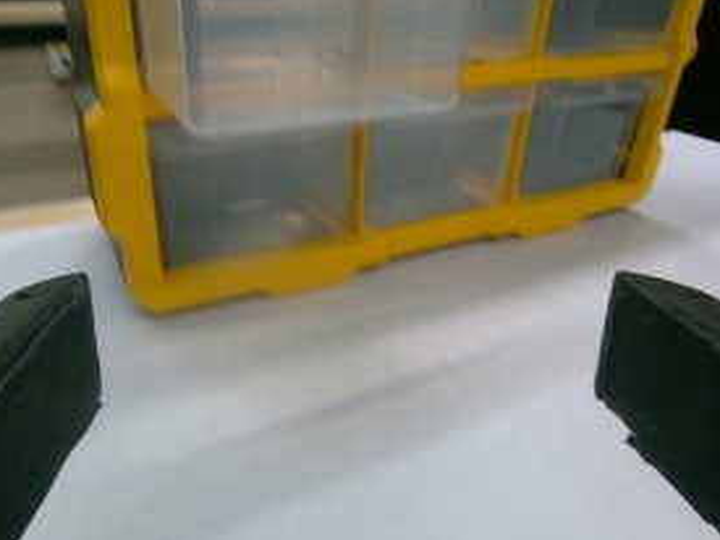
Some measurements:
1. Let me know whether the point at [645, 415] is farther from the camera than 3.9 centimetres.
yes
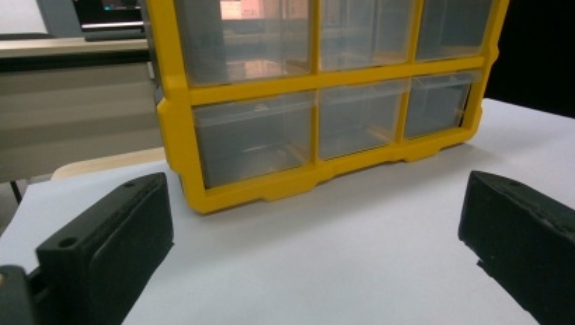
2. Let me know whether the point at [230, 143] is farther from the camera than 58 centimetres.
no
